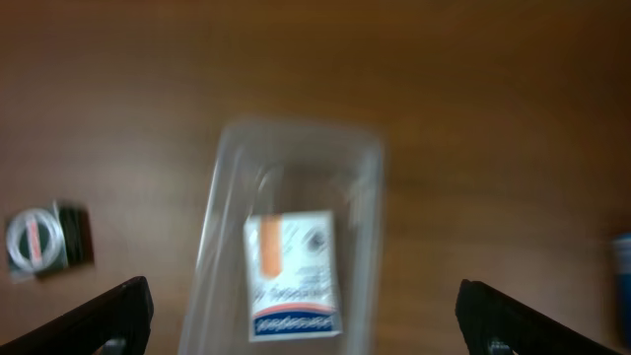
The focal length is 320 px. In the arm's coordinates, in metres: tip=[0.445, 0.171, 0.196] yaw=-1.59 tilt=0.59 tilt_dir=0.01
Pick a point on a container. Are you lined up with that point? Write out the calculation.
Container: pixel (294, 168)
Spot straight below the gripper: (317, 253)
Offset right in the image ≈ -0.025 m
Offset up in the image ≈ 0.081 m
Image right, in the arm's axes = (cos(yaw), sin(yaw)) = (cos(-1.59), sin(-1.59)) = (-0.019, -1.000)
Image up, in the arm's axes = (-sin(yaw), cos(yaw)) = (1.000, -0.019)
Move = offset right × image right + offset up × image up = -0.025 × (-0.019, -1.000) + 0.081 × (1.000, -0.019) = (0.081, 0.023) m
Goal = tip + move = (0.445, 0.171) + (0.081, 0.023) = (0.526, 0.194) m
Length of the move = √(0.081² + 0.023²) = 0.084 m
Lined up (within 0.02 m)? 0.084 ≥ 0.02, so no
